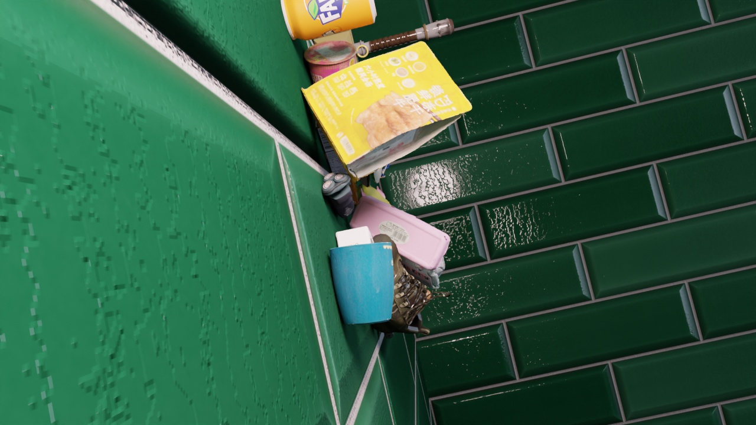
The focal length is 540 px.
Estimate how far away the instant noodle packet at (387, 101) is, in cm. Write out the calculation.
Opposite edges: (327, 138), (446, 70)
True span across the line of sight ≈ 21.8 cm
Span in the image = sqrt((446 - 327)^2 + (138 - 70)^2) = 137 px
Distance = focal length * true span / span in the image = 540 * 21.8 / 137 = 85.9 cm
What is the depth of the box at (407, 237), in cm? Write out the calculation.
Opposite edges: (352, 214), (444, 263)
True span across the line of sight ≈ 20.0 cm
Span in the image = sqrt((444 - 352)^2 + (263 - 214)^2) = 104 px
Distance = focal length * true span / span in the image = 540 * 20.0 / 104 = 103.8 cm
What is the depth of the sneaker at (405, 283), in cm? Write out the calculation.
Opposite edges: (385, 234), (385, 333)
True span across the line of sight ≈ 18.2 cm
Span in the image = 333 - 234 = 99 px
Distance = focal length * true span / span in the image = 540 * 18.2 / 99 = 99.3 cm
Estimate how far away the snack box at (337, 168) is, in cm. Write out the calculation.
Opposite edges: (316, 121), (356, 204)
True span across the line of sight ≈ 17.2 cm
Span in the image = sqrt((356 - 316)^2 + (204 - 121)^2) = 92 px
Distance = focal length * true span / span in the image = 540 * 17.2 / 92 = 101.0 cm
